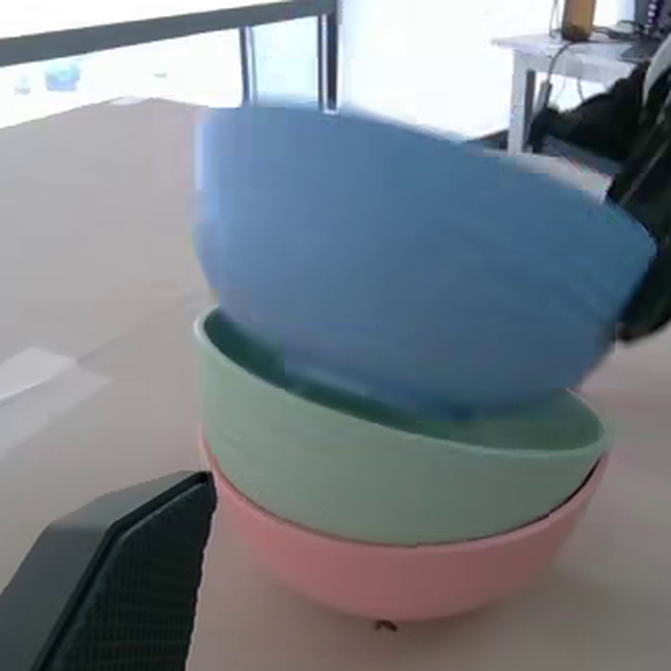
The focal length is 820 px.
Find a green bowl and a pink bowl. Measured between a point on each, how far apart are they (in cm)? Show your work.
Green bowl: at (337, 463), depth: about 20.8 cm
Pink bowl: at (356, 577), depth: about 22.5 cm
Gap across the image: about 3.2 cm
Depth gap = 22.5 - 20.8 = 1.7 cm
Straight-line distance = sqrt(gap across the image^2 + depth gap^2) = sqrt(3.2^2 + 1.7^2) = 3.6 cm
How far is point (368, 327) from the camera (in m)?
0.199
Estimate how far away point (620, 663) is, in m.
0.260
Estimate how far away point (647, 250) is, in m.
0.215
